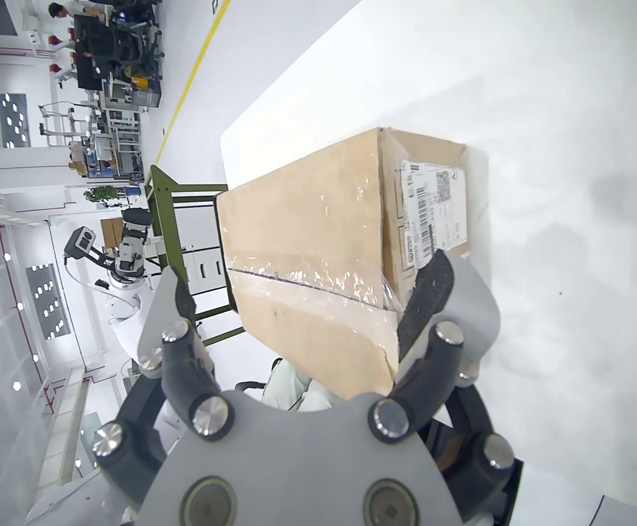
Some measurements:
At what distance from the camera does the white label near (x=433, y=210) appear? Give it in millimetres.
194 millimetres
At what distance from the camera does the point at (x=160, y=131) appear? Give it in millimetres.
3614 millimetres
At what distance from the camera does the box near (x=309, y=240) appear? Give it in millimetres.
222 millimetres
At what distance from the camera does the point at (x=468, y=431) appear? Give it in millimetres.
66 millimetres
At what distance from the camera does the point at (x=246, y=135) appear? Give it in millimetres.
606 millimetres
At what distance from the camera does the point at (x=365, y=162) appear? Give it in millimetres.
157 millimetres
